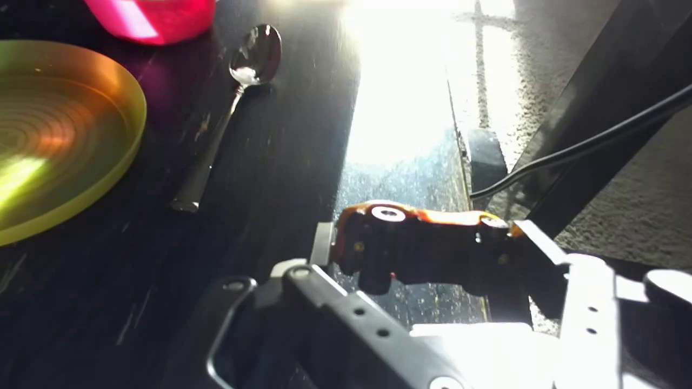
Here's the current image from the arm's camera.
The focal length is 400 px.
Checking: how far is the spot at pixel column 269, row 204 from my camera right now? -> It's about 26.8 cm away.
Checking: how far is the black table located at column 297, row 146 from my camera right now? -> It's about 30.6 cm away.
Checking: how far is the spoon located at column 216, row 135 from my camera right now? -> It's about 30.0 cm away.
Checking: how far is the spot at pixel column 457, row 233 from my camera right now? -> It's about 14.9 cm away.
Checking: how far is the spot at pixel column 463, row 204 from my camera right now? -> It's about 28.8 cm away.
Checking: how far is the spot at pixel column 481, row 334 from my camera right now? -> It's about 9.6 cm away.
